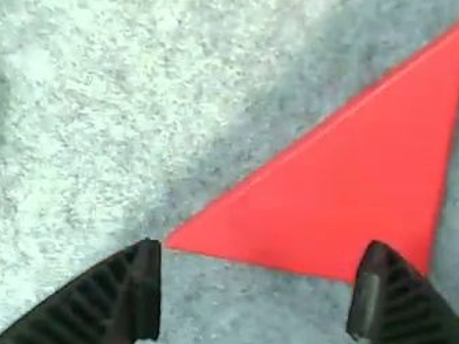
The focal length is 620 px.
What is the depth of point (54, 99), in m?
0.177
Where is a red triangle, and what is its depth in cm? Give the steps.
Location: (348, 182)
Edge pixels: (314, 127), (420, 271)
Apparent span = √((420 − 314)² + (271 − 127)²) = 179 px
Real span ≈ 4.6 cm
Distance from the camera = focal length × real span / apparent span = 620 × 4.6 / 179 = 15.9 cm
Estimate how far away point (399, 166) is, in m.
0.152
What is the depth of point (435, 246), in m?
0.161
